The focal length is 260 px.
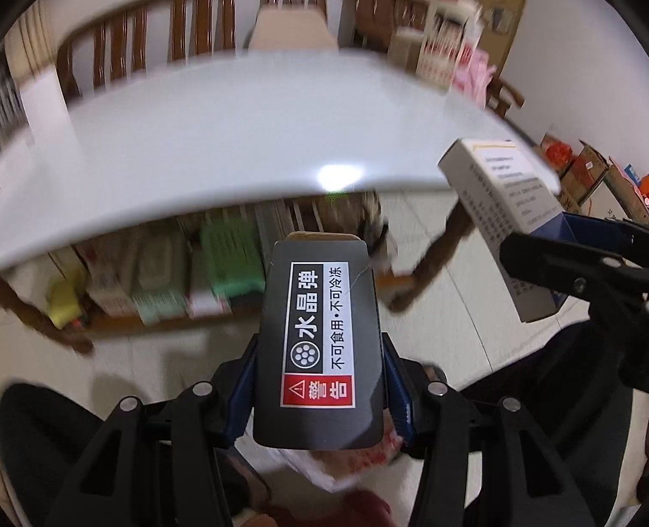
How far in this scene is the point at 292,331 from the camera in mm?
102

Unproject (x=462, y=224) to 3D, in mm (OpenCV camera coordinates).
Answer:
(233, -68, 393)

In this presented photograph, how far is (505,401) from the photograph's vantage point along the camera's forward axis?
0.197 feet

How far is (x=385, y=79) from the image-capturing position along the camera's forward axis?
0.333m

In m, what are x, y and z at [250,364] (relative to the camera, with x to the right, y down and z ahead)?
(-0.028, 0.038, 0.090)

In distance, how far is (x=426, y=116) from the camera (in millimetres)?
261

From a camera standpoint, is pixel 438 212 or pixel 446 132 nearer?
pixel 446 132

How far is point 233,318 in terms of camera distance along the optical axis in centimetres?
47.5

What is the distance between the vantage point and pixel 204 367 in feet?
1.804

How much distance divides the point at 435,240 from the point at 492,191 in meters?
0.415

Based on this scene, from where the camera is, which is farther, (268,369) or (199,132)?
(199,132)

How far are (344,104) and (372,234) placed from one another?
0.289m

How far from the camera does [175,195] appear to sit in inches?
5.96

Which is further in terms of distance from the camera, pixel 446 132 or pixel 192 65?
pixel 192 65

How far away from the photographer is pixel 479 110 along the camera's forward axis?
1.110 ft

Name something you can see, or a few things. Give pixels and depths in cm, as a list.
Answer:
- white table (237, 127): 19.9 cm

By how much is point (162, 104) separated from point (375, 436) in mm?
374

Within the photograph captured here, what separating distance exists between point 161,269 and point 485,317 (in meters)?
0.889
